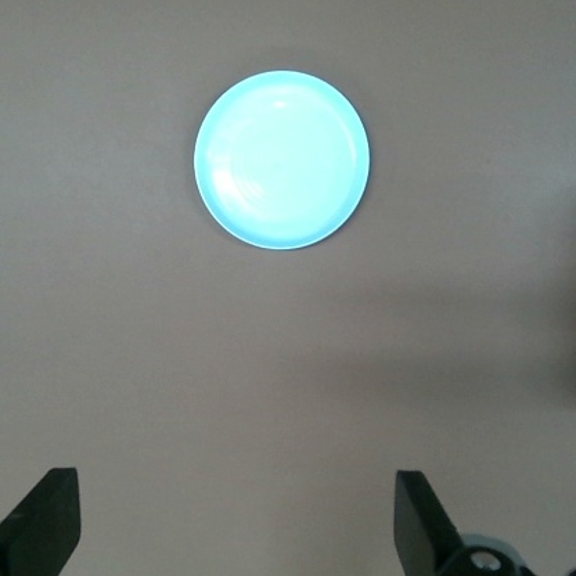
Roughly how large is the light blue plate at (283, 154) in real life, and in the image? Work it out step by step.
Physical size ~ 18.5 cm
Edges: (219, 222), (344, 98)
Apparent size = sqrt((344 - 219)**2 + (222 - 98)**2) = 176 px
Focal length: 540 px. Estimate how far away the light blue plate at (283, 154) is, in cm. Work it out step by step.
Distance from the camera = focal length * physical size / apparent size = 540 * 18.5 / 176 = 56.8 cm
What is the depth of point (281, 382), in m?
0.620
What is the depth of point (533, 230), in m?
0.582
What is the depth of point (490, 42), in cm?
55.8
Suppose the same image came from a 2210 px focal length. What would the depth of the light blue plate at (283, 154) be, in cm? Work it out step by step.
Distance from the camera = focal length * physical size / apparent size = 2210 * 18.5 / 176 = 232.3 cm
